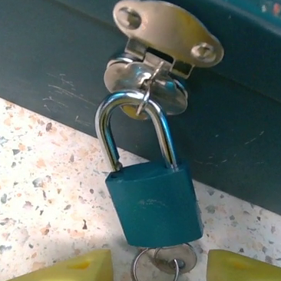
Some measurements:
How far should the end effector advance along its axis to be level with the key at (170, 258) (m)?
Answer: 0.010 m
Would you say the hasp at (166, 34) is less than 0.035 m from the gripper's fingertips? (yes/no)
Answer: No
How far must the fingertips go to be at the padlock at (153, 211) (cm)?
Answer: 2.0 cm
